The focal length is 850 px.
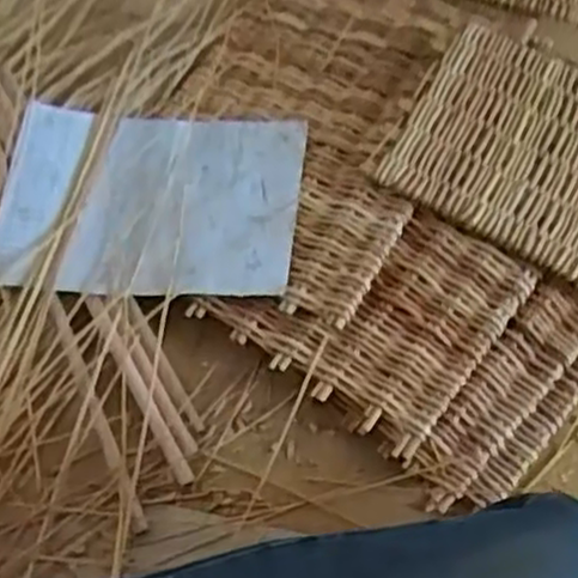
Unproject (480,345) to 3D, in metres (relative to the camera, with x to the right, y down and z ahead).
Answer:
(0.187, 0.055, 0.820)

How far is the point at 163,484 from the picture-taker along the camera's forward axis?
2.682ft

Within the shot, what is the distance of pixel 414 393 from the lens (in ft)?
2.618

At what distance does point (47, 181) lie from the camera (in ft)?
2.986

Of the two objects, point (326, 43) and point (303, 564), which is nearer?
point (303, 564)

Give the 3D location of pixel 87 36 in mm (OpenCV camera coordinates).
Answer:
(-259, -326, 1137)

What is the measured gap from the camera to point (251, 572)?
40.2 cm

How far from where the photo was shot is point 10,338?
893 millimetres

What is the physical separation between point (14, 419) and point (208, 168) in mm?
321

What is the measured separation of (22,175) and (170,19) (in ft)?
0.926

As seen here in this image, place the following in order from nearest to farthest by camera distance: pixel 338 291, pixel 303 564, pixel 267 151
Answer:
pixel 303 564, pixel 338 291, pixel 267 151

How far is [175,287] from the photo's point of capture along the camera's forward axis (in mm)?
851

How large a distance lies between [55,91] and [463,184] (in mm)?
488

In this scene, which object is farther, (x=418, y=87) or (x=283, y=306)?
(x=418, y=87)

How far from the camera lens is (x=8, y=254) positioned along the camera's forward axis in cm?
89.4

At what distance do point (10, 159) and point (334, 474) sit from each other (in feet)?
1.545

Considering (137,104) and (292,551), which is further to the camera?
(137,104)

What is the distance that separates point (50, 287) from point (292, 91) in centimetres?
34.7

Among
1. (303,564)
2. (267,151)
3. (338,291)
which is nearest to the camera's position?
(303,564)

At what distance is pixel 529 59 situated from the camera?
0.949m

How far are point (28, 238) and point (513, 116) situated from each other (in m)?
0.525

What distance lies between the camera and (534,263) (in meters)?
0.847

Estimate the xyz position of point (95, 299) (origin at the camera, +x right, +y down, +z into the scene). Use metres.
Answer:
(-0.193, 0.012, 0.867)
